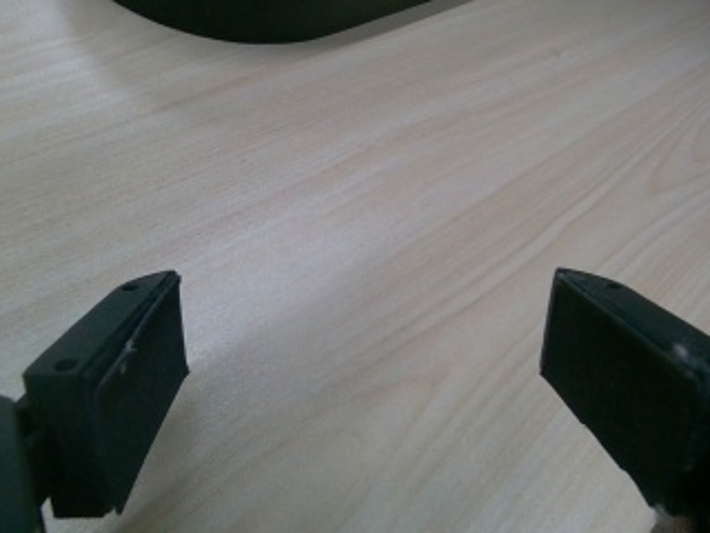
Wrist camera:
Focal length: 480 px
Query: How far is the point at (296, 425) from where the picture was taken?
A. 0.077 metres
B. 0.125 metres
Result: B. 0.125 metres
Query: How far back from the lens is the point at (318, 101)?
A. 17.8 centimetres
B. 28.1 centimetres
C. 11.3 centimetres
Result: A. 17.8 centimetres
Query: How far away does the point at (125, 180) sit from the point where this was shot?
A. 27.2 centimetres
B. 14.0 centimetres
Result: B. 14.0 centimetres
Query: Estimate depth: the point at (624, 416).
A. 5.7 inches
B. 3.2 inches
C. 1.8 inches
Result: B. 3.2 inches
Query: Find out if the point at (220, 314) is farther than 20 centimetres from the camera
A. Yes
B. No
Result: B. No
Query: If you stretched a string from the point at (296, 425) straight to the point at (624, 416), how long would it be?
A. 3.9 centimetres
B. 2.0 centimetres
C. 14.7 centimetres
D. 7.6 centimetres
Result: D. 7.6 centimetres
